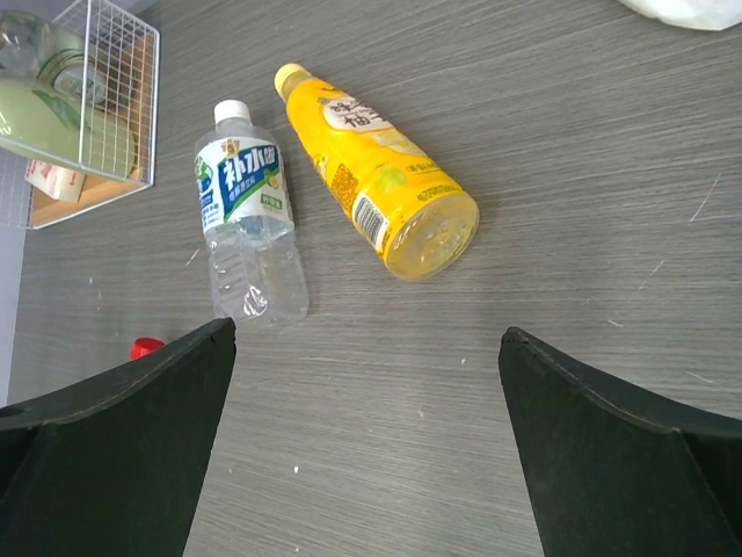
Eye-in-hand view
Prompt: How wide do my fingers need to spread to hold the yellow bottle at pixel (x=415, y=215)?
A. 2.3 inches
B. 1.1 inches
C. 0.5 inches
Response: A

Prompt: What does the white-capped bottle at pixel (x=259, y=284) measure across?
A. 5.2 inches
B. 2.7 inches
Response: B

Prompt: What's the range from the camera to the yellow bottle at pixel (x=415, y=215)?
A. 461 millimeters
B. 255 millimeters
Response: B

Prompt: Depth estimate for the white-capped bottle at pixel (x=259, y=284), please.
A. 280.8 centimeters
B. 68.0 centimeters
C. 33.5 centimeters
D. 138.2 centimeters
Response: C

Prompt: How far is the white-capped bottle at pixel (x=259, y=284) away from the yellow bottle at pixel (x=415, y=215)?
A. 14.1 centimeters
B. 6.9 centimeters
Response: A

